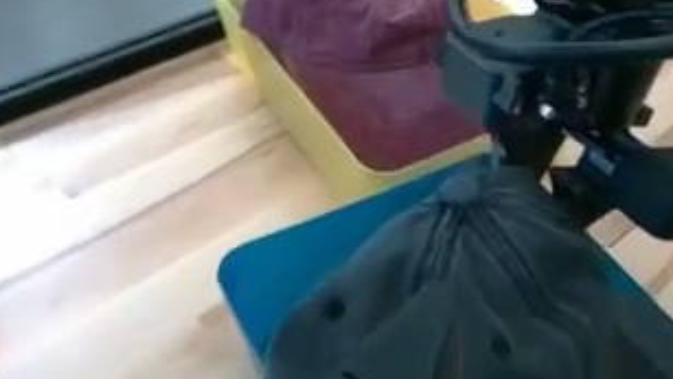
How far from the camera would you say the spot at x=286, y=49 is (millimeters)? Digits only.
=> 498
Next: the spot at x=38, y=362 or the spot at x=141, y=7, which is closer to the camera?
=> spot at x=38, y=362
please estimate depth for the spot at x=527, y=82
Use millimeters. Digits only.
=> 285
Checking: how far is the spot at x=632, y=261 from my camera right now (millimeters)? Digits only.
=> 434
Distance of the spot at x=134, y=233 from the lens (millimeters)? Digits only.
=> 465
